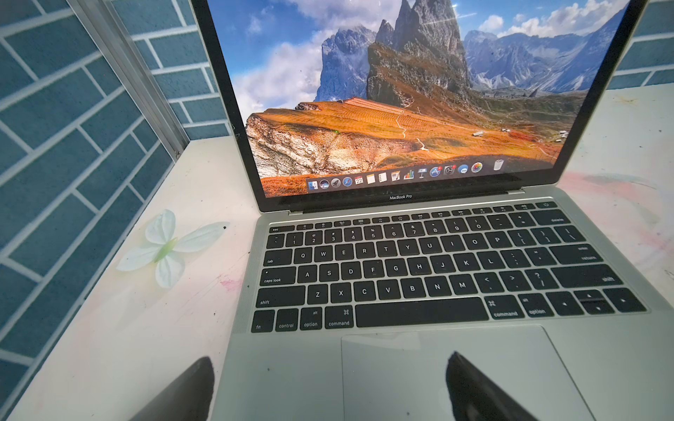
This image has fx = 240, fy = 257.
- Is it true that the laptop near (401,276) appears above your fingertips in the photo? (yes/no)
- Yes.
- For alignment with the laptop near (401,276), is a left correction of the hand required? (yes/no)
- No.
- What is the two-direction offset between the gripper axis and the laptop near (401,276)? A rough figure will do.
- Right 6 cm / down 3 cm.
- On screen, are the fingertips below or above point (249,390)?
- Above.
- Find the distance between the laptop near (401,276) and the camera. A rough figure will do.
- ~19 cm.
